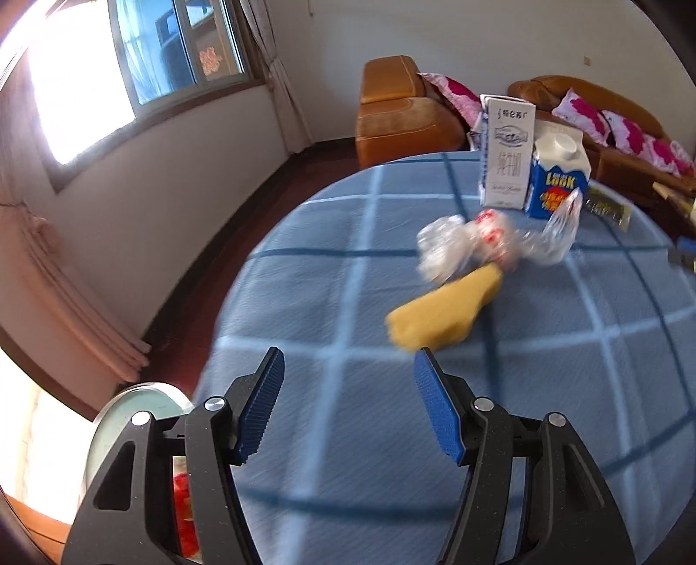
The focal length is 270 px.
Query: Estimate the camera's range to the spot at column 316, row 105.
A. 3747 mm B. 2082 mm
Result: B
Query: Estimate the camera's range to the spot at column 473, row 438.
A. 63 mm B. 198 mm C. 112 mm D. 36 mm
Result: A
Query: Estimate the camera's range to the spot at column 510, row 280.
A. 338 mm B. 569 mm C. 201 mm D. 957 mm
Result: C
